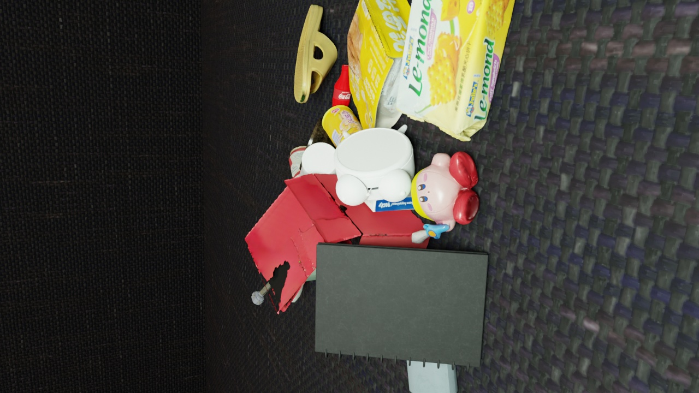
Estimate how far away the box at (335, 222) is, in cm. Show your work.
Edge pixels: (265, 279), (412, 211)
True size ≈ 26.4 cm
Size in pixels = √((412 − 265)² + (279 − 211)²) = 162 px
Focal length ≈ 500 px
Depth = focal length × true size ÷ size in pixels = 500 × 26.4 ÷ 162 = 81.5 cm
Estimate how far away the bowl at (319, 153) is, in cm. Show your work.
Edge pixels: (320, 120), (321, 173)
True size ≈ 11.6 cm
Size in pixels = √((321 − 320)² + (173 − 120)²) = 53 px
Depth = focal length × true size ÷ size in pixels = 500 × 11.6 ÷ 53 = 109.4 cm
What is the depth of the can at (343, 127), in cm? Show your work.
Edge pixels: (329, 108), (348, 136)
True size ≈ 6.6 cm
Size in pixels = √((348 − 329)² + (136 − 108)²) = 34 px
Depth = focal length × true size ÷ size in pixels = 500 × 6.6 ÷ 34 = 97.1 cm
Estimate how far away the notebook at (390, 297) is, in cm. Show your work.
Edge pixels: (315, 298), (484, 310)
True size ≈ 23.5 cm
Size in pixels = √((484 − 315)² + (310 − 298)²) = 169 px
Depth = focal length × true size ÷ size in pixels = 500 × 23.5 ÷ 169 = 69.5 cm
